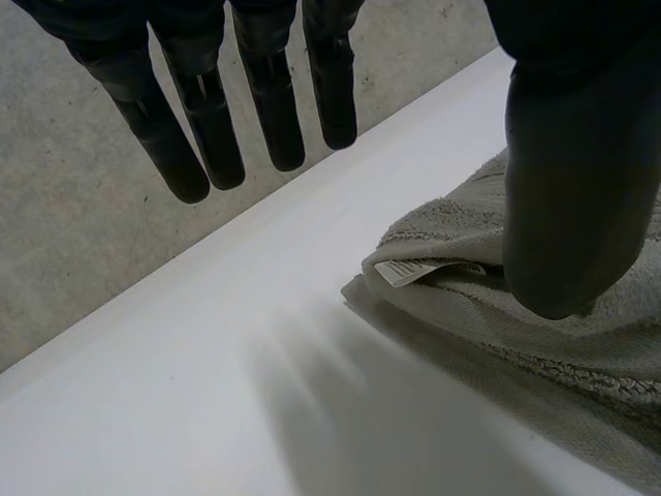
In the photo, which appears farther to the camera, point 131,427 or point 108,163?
point 108,163

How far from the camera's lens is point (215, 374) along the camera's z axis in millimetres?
279

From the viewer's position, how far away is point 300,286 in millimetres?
331

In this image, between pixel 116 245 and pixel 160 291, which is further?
pixel 116 245

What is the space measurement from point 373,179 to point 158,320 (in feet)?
0.93

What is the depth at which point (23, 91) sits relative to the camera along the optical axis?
20.95 inches

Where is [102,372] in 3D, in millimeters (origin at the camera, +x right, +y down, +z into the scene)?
(-216, 114, 380)

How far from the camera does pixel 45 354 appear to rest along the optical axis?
21.31 inches

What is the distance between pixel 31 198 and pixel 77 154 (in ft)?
0.29

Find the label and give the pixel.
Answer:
(408, 271)

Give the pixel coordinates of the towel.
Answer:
(578, 342)

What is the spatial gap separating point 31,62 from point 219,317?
1.514ft

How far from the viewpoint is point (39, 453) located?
1.009 ft

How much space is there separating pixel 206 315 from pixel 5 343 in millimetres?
427

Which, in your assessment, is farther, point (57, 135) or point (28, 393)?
point (57, 135)

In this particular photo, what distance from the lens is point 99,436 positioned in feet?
0.93

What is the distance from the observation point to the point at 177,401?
27.3 cm

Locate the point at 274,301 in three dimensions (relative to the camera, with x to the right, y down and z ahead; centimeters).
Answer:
(-4.7, 4.1, 33.1)

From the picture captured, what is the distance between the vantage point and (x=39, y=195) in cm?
56.5
